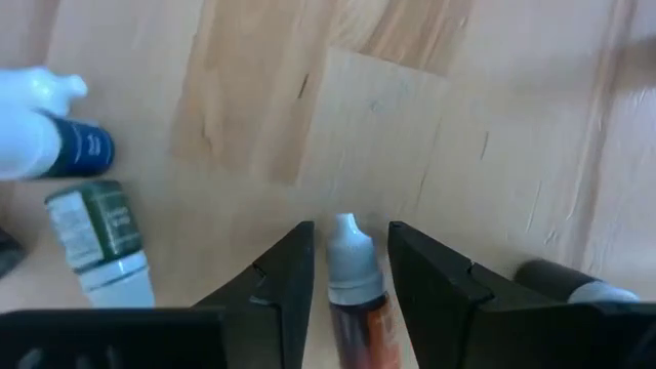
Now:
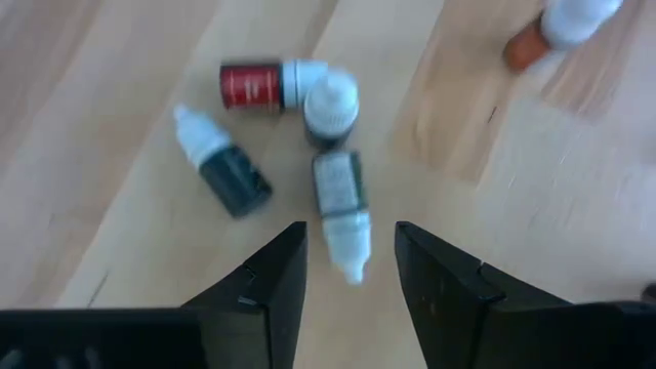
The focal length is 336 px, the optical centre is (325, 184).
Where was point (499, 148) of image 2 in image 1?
[318, 129]
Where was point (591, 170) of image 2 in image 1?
[443, 136]
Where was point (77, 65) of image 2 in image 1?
out of view
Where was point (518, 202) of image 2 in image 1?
[350, 195]
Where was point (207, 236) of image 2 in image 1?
out of view
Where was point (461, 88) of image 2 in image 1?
[257, 57]
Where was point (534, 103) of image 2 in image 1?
[359, 59]
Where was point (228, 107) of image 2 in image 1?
out of view
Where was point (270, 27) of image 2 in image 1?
out of view
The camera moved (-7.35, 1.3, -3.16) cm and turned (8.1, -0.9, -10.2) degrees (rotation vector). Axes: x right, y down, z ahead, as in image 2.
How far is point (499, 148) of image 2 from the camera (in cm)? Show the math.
Same point in image 1: (318, 129)
Lens distortion: small
Corrected for the turn = (318, 129) rotated by (-8.1, 0.9, 10.2) degrees = (329, 177)
Parallax in x = 329 − 499 = -170 px
Pixels from centre = 329 − 325 = 4 px
Depth = (focal length × move right − pixels from centre × move ahead) ÷ parallax = (336 × (-7.35) − 4 × (-3.16)) ÷ (-170) = (-2469.6 − (-12.64)) ÷ (-170) = -2456.96 ÷ (-170) = 14.5 cm
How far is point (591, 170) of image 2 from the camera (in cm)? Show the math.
Same point in image 1: (443, 136)
Lens distortion: small
Corrected for the turn = (443, 136) rotated by (-8.1, 0.9, 10.2) degrees = (451, 205)
Parallax in x = 451 − 591 = -140 px
Pixels from centre = 451 − 325 = 126 px
Depth = (focal length × move right − pixels from centre × move ahead) ÷ parallax = (336 × (-7.35) − 126 × (-3.16)) ÷ (-140) = (-2469.6 − (-398.16)) ÷ (-140) = -2071.44 ÷ (-140) = 14.8 cm
